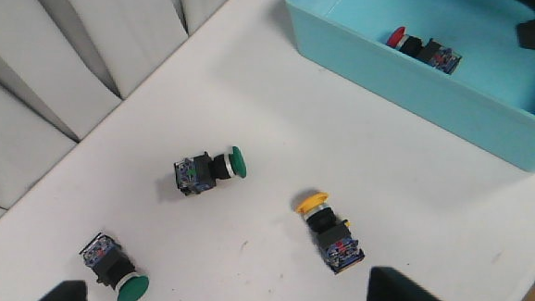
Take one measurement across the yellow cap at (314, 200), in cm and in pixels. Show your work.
Physical size ≈ 3.6 cm
Endpoints: (296, 211), (327, 193)
Size in the image = sqrt((327 - 296)^2 + (211 - 193)^2) = 36 px
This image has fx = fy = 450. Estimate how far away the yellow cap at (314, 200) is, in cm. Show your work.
Distance from the camera = focal length * physical size / size in the image = 450 * 3.6 / 36 = 45.0 cm
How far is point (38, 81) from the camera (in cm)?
43.9
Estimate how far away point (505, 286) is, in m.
0.43
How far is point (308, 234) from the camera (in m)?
0.48
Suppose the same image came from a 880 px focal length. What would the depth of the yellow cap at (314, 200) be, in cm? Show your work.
Distance from the camera = focal length * physical size / size in the image = 880 * 3.6 / 36 = 88.0 cm
